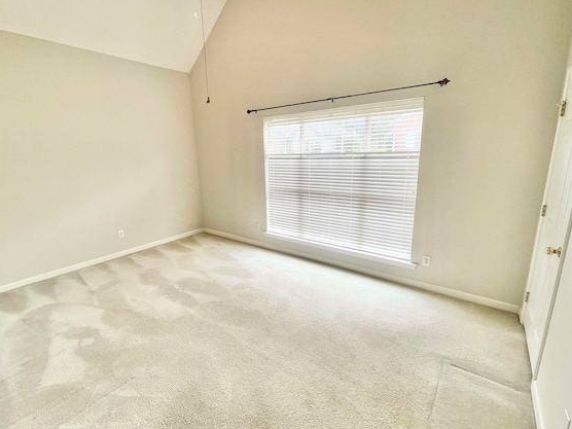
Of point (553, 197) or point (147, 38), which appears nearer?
point (553, 197)

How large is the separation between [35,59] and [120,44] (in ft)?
3.09

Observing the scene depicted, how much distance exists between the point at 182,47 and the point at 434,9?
323 centimetres

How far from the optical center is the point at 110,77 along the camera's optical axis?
339 cm

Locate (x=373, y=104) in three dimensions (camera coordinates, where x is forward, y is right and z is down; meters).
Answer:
(2.76, 0.90, -1.13)

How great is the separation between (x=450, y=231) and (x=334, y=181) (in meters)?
1.29

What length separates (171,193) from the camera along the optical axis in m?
4.34

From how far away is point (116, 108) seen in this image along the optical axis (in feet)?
11.5

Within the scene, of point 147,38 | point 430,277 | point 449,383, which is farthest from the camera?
point 147,38

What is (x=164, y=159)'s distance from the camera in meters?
4.14

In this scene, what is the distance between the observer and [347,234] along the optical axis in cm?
330

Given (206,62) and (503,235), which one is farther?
(206,62)

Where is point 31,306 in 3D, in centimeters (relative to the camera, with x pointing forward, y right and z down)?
(256, -254, 91)

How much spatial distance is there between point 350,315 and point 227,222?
2712 millimetres

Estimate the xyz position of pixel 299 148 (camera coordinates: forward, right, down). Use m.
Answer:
(3.44, 0.17, -0.86)

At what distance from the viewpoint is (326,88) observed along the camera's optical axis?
3.01 m

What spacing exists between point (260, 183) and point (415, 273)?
2.28 m

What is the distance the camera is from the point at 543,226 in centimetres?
209

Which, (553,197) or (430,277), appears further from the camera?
(430,277)

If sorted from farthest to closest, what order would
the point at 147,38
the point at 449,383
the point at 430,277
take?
the point at 147,38, the point at 430,277, the point at 449,383

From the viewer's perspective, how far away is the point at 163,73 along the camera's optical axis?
3.92m

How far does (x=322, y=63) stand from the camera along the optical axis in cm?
298

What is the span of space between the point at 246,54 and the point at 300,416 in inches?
154
